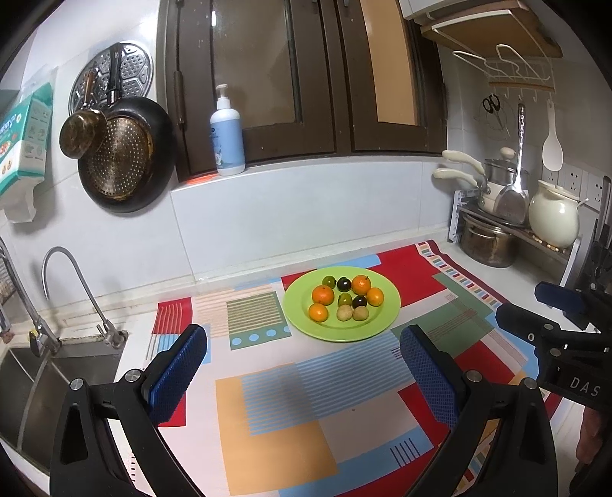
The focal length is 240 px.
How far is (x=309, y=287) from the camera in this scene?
0.475 m

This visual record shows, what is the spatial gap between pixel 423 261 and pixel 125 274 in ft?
2.332

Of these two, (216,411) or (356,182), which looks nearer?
(216,411)

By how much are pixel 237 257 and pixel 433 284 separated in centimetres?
42.6

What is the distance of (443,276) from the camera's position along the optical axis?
47.8 cm

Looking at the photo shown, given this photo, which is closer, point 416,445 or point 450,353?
point 416,445

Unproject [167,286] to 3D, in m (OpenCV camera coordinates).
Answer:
(-0.300, 0.059, 0.456)

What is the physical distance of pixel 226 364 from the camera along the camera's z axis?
328 millimetres

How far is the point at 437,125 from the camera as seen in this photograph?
21.12 inches

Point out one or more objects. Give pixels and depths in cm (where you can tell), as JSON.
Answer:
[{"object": "counter", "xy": [533, 280]}, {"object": "green plate", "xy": [386, 319], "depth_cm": 36.3}]

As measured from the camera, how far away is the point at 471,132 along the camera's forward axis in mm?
493

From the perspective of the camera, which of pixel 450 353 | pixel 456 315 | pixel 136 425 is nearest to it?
pixel 136 425

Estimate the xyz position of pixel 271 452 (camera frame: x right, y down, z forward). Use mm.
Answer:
(-37, 223, 203)

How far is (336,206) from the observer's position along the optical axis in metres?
0.495

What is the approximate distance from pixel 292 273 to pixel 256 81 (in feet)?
1.446

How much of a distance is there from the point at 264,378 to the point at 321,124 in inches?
20.15

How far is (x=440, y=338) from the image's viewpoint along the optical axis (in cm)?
32.8

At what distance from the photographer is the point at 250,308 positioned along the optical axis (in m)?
0.444
